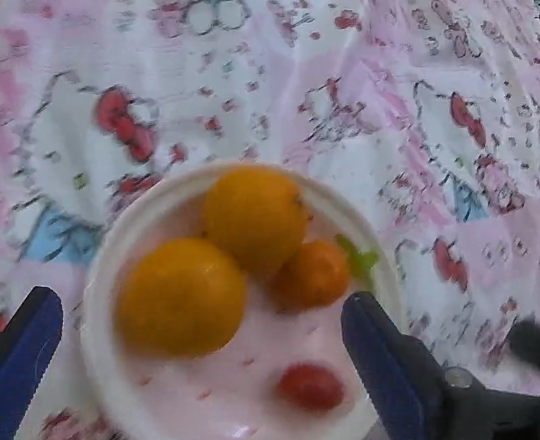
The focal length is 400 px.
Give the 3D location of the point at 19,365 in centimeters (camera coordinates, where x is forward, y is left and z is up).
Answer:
(7.6, 5.6, -3.6)

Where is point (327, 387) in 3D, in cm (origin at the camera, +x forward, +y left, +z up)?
(22.1, -3.6, -9.8)

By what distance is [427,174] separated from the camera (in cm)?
31.9

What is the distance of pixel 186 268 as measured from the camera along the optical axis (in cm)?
19.2

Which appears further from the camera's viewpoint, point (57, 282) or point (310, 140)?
point (310, 140)

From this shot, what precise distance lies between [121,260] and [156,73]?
0.460ft

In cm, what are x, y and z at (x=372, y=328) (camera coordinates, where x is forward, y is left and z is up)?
(10.0, -2.7, -2.8)

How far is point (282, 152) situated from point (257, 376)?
152 mm

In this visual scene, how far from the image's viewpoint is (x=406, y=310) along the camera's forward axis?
26.8 centimetres

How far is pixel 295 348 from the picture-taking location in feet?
0.823

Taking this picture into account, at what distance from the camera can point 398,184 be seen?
303 millimetres

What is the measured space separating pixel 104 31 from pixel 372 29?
25.2 centimetres

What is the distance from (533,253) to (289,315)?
248mm

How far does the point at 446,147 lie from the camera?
339mm

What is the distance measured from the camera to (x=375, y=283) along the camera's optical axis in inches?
10.44

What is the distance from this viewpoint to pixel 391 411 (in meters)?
0.083

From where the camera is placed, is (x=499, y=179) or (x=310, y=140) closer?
(x=310, y=140)

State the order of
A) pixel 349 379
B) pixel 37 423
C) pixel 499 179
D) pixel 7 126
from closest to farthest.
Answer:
pixel 37 423 → pixel 7 126 → pixel 349 379 → pixel 499 179

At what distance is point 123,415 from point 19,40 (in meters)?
0.256

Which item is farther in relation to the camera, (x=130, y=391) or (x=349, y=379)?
(x=349, y=379)

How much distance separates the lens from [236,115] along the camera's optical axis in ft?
0.893

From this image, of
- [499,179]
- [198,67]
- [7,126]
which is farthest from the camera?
[499,179]

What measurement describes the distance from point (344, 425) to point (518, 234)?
241 mm
